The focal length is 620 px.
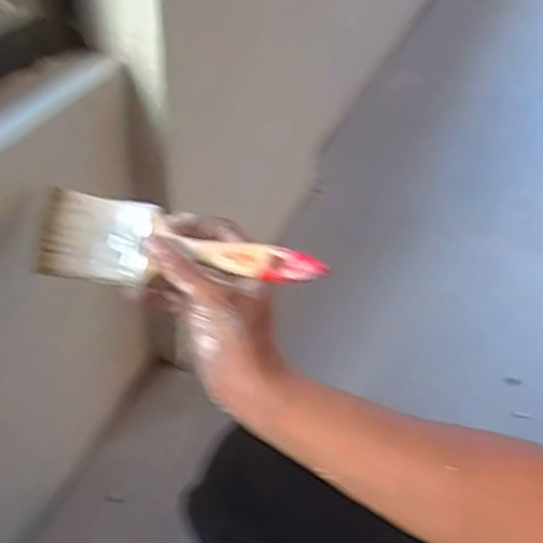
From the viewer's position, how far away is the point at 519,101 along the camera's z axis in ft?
4.54

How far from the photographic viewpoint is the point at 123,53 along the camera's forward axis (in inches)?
20.63

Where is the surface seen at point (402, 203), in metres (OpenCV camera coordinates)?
(0.243, -0.127, 1.140)

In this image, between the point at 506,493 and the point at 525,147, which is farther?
the point at 525,147

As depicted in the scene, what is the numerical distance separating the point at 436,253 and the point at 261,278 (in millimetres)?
698

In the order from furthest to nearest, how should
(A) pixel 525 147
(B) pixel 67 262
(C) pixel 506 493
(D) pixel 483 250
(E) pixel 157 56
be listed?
(A) pixel 525 147
(D) pixel 483 250
(E) pixel 157 56
(B) pixel 67 262
(C) pixel 506 493

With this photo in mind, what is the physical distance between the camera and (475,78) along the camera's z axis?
4.646ft

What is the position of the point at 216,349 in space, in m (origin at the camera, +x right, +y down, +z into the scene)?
(-0.038, 0.054, 0.440)

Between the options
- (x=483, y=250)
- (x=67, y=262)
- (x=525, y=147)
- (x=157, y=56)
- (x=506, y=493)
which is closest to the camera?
(x=506, y=493)

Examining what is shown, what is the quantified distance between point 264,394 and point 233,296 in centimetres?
7.2

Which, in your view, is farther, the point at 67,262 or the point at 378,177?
the point at 378,177

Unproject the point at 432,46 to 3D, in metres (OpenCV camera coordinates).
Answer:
(0.373, -0.521, 1.405)

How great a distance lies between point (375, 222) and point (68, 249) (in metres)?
0.74

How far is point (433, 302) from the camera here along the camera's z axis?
1096 millimetres

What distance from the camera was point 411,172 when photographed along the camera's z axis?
1.16m

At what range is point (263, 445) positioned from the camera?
0.47 m

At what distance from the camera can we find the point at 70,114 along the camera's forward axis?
545 mm

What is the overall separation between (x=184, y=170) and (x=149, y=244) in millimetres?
724

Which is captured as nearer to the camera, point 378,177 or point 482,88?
point 378,177

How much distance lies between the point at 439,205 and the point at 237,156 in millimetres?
388

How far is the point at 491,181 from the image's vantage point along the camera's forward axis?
1170mm

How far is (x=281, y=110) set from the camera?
113.6 cm

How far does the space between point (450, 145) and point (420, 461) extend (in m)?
0.93
